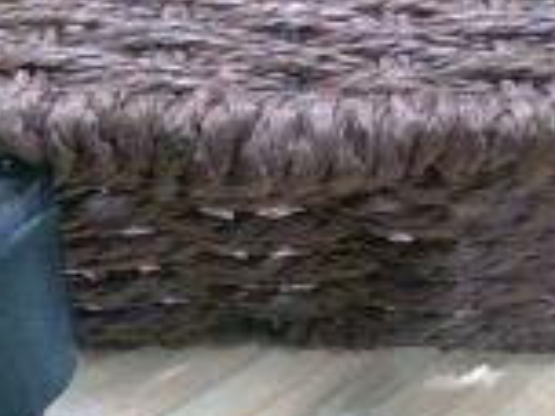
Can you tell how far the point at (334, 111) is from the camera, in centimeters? 9
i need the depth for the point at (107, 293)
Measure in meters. 0.14
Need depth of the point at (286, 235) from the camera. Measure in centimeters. 12
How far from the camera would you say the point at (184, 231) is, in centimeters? 12
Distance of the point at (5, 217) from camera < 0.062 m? no
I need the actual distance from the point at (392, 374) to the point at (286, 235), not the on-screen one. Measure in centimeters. 4
